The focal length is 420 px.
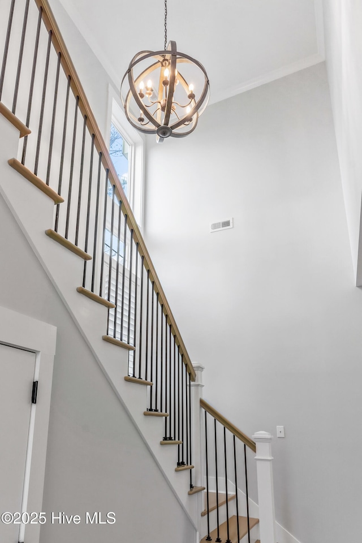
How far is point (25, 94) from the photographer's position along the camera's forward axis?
3.63 metres

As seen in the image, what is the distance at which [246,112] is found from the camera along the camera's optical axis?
5348 millimetres

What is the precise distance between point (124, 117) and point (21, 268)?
13.8ft

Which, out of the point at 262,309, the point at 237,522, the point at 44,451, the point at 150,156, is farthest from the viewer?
the point at 150,156

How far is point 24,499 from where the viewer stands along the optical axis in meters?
1.70

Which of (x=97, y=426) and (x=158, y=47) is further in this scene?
(x=158, y=47)

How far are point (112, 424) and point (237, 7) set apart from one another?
14.4 ft

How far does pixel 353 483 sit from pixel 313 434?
490 mm

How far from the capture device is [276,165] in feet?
16.1

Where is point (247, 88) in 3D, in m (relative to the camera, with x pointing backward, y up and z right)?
(-5.40, 2.37, 0.86)

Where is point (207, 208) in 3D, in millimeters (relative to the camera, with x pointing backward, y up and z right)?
(-5238, 786, 331)

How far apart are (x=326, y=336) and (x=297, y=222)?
128cm

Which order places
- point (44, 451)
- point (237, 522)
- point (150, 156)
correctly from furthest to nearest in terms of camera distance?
1. point (150, 156)
2. point (237, 522)
3. point (44, 451)

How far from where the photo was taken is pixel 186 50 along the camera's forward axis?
4.96 metres

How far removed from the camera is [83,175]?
4328mm

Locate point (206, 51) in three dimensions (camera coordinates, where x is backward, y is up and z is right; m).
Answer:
(-4.99, 2.63, 0.30)

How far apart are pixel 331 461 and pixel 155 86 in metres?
4.83

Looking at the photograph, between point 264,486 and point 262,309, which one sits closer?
point 264,486

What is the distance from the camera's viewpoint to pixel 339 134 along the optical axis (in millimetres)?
3918

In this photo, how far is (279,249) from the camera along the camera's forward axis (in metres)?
4.59

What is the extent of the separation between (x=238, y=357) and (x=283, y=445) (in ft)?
3.12

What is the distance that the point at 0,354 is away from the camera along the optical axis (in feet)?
5.61

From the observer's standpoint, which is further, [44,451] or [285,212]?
[285,212]
